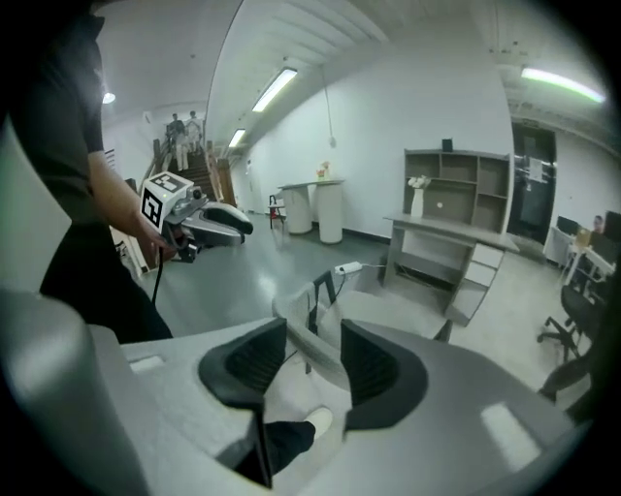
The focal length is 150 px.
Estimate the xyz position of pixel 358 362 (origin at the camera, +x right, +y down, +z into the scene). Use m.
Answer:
(0.026, 0.064, 0.066)

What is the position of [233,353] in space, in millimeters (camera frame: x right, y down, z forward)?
(-35, 48, 53)

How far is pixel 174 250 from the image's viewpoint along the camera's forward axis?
207mm

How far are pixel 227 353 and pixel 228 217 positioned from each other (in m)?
0.261

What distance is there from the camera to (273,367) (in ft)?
0.265

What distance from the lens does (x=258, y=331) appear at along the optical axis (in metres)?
0.073

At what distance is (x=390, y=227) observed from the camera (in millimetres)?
1333

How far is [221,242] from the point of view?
196 millimetres

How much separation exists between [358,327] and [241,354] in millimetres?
64

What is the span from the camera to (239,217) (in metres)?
0.255

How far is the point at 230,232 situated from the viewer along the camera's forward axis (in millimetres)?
196

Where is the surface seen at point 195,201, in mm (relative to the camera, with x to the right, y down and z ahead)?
(-212, -85, 222)

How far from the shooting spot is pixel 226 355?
0.049 metres

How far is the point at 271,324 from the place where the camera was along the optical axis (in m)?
0.086
